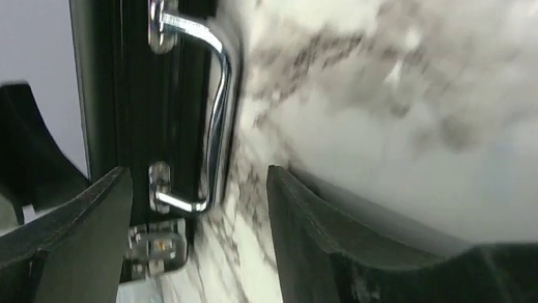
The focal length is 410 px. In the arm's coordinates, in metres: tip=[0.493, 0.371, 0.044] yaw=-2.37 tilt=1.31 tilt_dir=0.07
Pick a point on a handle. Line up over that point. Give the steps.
Handle: at (216, 111)
Going straight down, the gripper lands at: (268, 166)
Offset right in the picture: about -0.037 m
Offset up in the picture: about 0.016 m
Picture right, in the arm's axes = (cos(yaw), sin(yaw)) = (cos(-2.37), sin(-2.37)) = (-0.717, -0.697)
Picture up, in the arm's axes = (-sin(yaw), cos(yaw)) = (0.697, -0.717)
Move = offset right * picture right + offset up * picture up = -0.037 * (-0.717, -0.697) + 0.016 * (0.697, -0.717) = (0.038, 0.014) m
Goal = tip + move = (0.493, 0.371) + (0.038, 0.014) = (0.531, 0.385) m
Distance to move = sqrt(0.038^2 + 0.014^2) = 0.040 m
Lined up before moving (within 0.02 m)? 0.040 >= 0.02, so no
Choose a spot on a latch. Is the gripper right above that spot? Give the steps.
Latch: at (153, 246)
Going straight down, the gripper lands at: (268, 166)
Offset right in the picture: about -0.113 m
Offset up in the picture: about -0.085 m
Picture right, in the arm's axes = (cos(yaw), sin(yaw)) = (cos(-2.37), sin(-2.37)) = (-0.717, -0.697)
Picture up, in the arm's axes = (-sin(yaw), cos(yaw)) = (0.697, -0.717)
Move = offset right * picture right + offset up * picture up = -0.113 * (-0.717, -0.697) + (-0.085) * (0.697, -0.717) = (0.022, 0.140) m
Goal = tip + move = (0.493, 0.371) + (0.022, 0.140) = (0.515, 0.511) m
Distance to move = sqrt(0.022^2 + 0.140^2) = 0.142 m
Lined up (within 0.02 m)? 0.142 >= 0.02, so no
